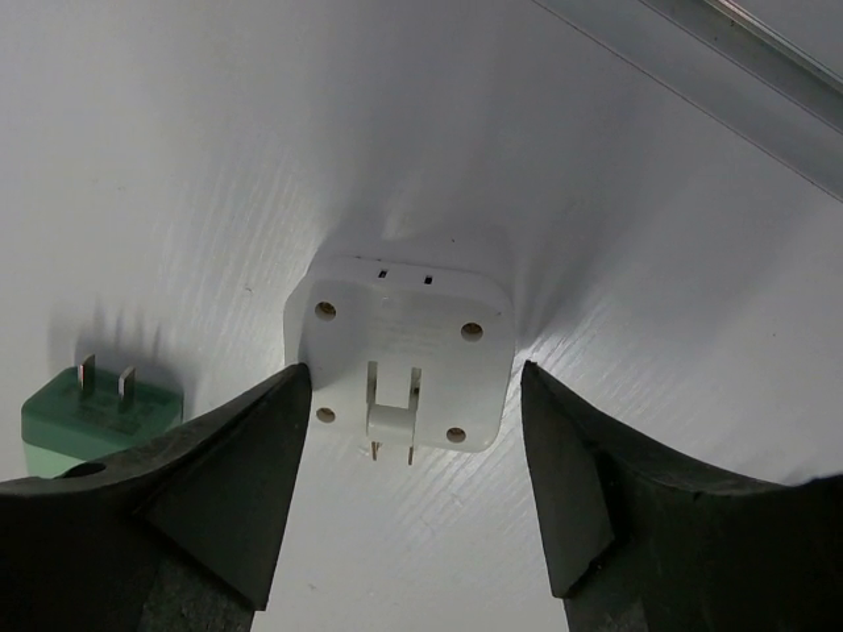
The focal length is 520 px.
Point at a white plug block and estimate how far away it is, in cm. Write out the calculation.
Position in the image: (405, 345)
Edge pixels: (284, 342), (510, 371)
Apparent size = √((510 - 284)² + (371 - 342)²) = 228 px
Real size ≈ 6.4 cm
Distance from the camera = focal length · real size / apparent size = 520 · 6.4 / 228 = 14.6 cm
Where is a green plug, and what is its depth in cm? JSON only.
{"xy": [92, 414], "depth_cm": 16.0}
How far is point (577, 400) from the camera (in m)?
0.113
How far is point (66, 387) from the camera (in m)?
0.165
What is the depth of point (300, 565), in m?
0.218
